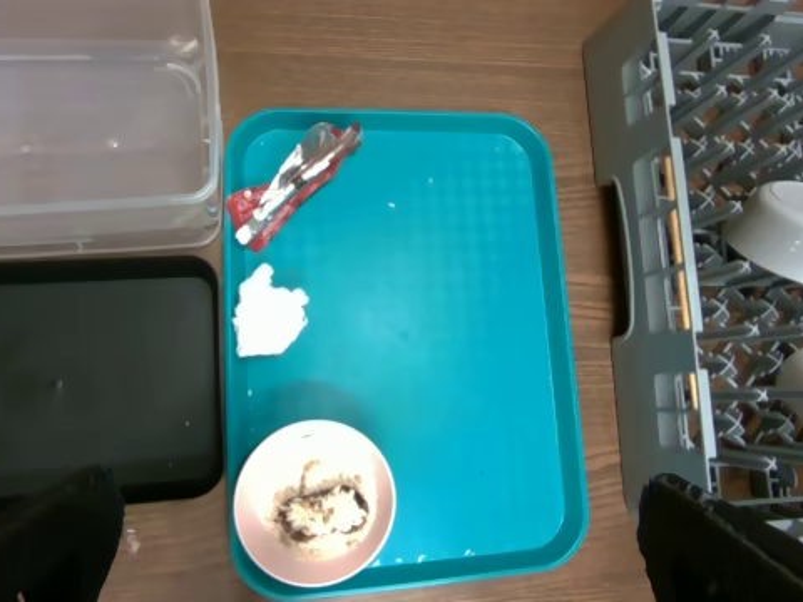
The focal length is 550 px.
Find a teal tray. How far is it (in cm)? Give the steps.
Pixel: (465, 335)
Endpoints: (227, 361), (571, 327)
Apparent span = sqrt((571 - 227)**2 + (361 - 327)**2) = 346 px
Physical span ~ 30.5 cm
Depth = focal length * physical span / apparent span = 550 * 30.5 / 346 = 48.5 cm
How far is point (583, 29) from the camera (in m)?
0.57
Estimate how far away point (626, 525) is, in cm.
49.3
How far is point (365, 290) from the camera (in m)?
0.48
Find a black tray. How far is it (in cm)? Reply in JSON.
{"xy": [30, 385], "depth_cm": 42.8}
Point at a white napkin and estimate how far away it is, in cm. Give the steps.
Pixel: (270, 313)
Endpoints: (271, 266), (271, 355)
Apparent span = 355 - 266 = 89 px
Physical span ~ 7.3 cm
Depth = focal length * physical span / apparent span = 550 * 7.3 / 89 = 45.1 cm
